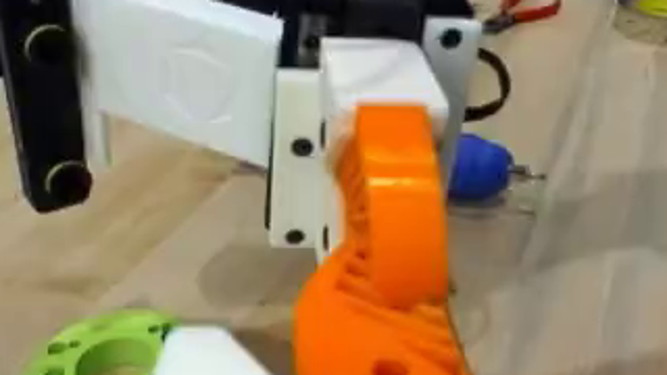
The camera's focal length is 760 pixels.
Tell me which of point (x=526, y=84) and point (x=399, y=265) is more distant from the lens.
point (x=526, y=84)
Tell me which of point (x=205, y=180) and point (x=126, y=363) is more distant from the lens.
point (x=205, y=180)
Tell me which of point (x=219, y=23) and point (x=146, y=357) is more distant from the lens.
point (x=146, y=357)
What's the spatial distance between point (x=126, y=363) and point (x=219, y=23)?
20.7 centimetres
Please tell me the depth of point (x=305, y=261) as seen from the camera.
48.0 centimetres
how far is point (x=205, y=180) from point (x=399, y=265) in real life
41.1 centimetres
Can you estimate how far point (x=305, y=261) is from point (x=526, y=84)?
32.8 centimetres
